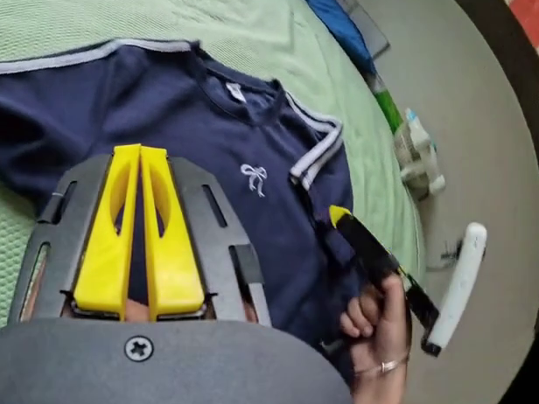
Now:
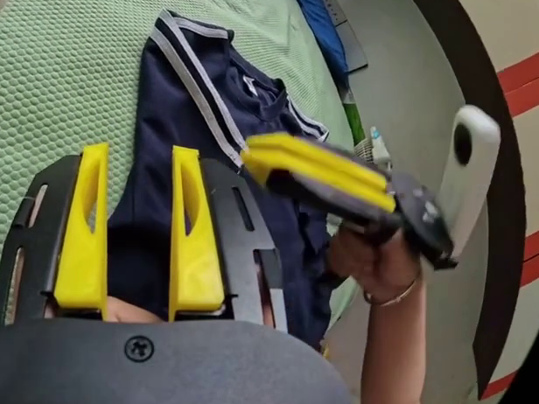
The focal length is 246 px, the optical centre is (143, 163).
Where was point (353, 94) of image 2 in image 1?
[383, 79]
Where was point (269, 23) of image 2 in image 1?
[266, 25]
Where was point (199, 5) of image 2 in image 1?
[169, 26]
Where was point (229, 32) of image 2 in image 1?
[193, 43]
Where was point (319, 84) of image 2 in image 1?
[337, 76]
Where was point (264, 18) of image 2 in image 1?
[259, 22]
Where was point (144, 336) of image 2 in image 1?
on the gripper
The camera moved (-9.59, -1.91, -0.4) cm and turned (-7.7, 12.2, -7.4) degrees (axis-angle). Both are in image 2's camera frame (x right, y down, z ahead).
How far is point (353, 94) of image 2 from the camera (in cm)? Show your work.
In image 1: (383, 79)
Lens distortion: too large to triangulate
Estimated depth: about 96.8 cm
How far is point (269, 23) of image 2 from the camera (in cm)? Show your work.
In image 1: (266, 25)
Lens distortion: too large to triangulate
Estimated depth: about 58.1 cm
